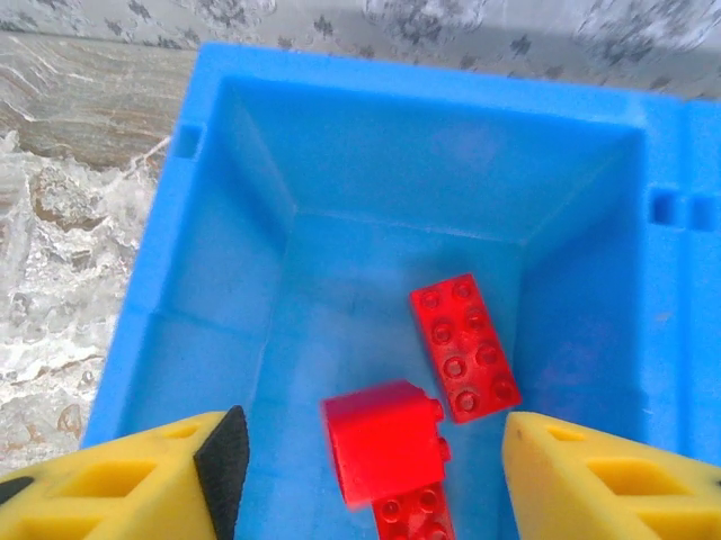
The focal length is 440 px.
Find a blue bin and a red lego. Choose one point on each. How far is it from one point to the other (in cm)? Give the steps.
Blue bin: at (331, 186), depth ≈ 20.4 cm
Red lego: at (459, 334), depth ≈ 20.5 cm
Offset in the image plane ≈ 9.1 cm
Depth offset = 20.5 − 20.4 = 0.1 cm
Straight-line distance = √(offset in the image plane² + depth offset²) = √(9.1² + 0.1²) = 9.1 cm
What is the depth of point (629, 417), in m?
0.118
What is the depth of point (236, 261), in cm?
17.2
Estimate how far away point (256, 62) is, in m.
0.141
